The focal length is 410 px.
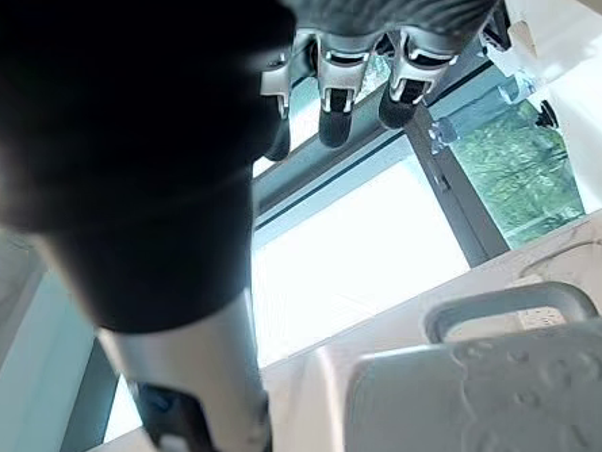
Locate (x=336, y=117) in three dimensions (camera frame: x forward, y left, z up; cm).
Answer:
(21.9, -1.8, 5.7)

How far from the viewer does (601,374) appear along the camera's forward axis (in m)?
0.067

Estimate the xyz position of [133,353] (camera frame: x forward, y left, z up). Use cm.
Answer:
(7.1, 3.0, -2.3)

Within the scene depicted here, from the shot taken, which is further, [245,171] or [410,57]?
[410,57]

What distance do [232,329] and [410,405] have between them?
0.199 ft

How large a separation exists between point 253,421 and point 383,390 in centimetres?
4.7

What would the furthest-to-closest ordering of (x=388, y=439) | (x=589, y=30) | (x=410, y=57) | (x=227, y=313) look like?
(x=589, y=30) > (x=410, y=57) > (x=388, y=439) > (x=227, y=313)

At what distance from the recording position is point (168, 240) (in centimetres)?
6.5

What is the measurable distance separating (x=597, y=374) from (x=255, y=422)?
6.2 centimetres

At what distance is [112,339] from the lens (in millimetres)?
71

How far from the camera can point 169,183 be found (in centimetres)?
6.1

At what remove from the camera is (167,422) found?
7.3 centimetres

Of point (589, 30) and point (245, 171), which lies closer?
point (245, 171)

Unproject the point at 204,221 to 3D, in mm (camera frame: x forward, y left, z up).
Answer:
(67, 16, 1)

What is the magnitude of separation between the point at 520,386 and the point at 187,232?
0.222ft

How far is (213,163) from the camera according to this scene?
6.4 centimetres

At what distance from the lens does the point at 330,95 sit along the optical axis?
20.2cm

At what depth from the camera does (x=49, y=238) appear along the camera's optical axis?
63 millimetres

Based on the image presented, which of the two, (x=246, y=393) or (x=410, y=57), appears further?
(x=410, y=57)

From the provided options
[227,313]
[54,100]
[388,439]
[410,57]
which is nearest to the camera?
[54,100]

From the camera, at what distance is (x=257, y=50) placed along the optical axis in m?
0.065

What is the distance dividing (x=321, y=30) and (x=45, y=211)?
3.12 inches
